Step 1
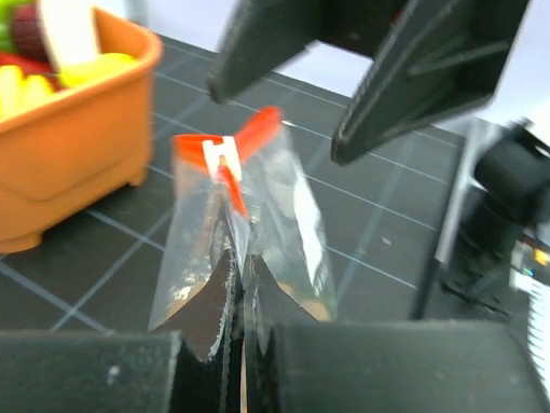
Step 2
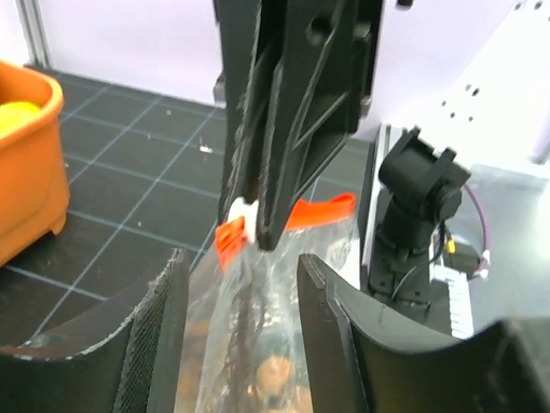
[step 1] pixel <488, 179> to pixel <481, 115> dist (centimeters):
35.7
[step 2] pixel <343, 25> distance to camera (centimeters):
16.3
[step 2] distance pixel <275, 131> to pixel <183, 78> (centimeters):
72.3
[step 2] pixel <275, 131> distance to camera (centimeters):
15.3
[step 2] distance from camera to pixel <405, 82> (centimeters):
75.0
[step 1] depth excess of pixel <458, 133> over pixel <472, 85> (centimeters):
55.2
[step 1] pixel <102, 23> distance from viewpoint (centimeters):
49.4
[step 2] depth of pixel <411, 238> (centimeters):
51.8
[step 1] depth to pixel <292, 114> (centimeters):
68.9
